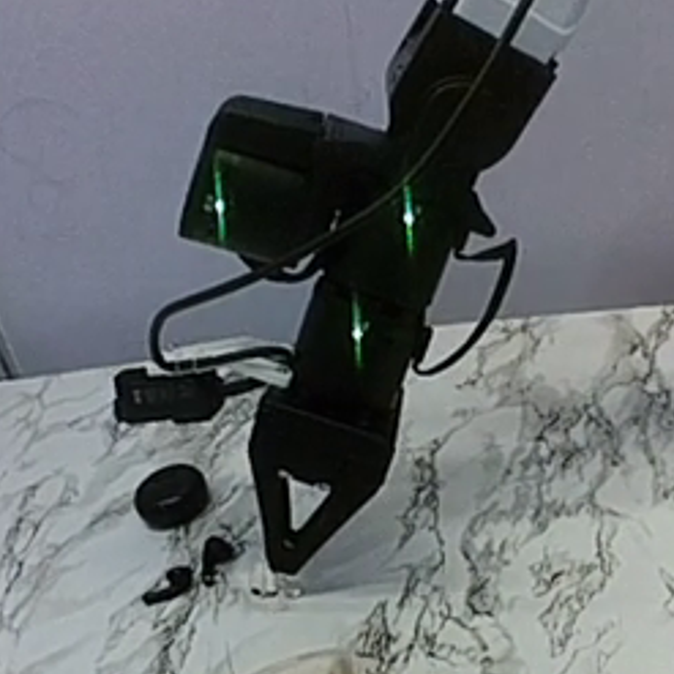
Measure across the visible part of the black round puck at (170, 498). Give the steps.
Physical span ≈ 4.8 cm
Edge pixels: (139, 514), (205, 481)
Span in the image = sqrt((205 - 139)^2 + (514 - 481)^2) = 74 px
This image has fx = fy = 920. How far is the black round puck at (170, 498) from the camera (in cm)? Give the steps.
Depth = focal length * physical span / span in the image = 920 * 4.8 / 74 = 59.7 cm
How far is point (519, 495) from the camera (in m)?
0.518
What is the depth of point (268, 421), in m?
0.410
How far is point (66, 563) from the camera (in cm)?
55.3
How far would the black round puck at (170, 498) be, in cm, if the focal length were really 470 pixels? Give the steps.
Depth = focal length * physical span / span in the image = 470 * 4.8 / 74 = 30.5 cm
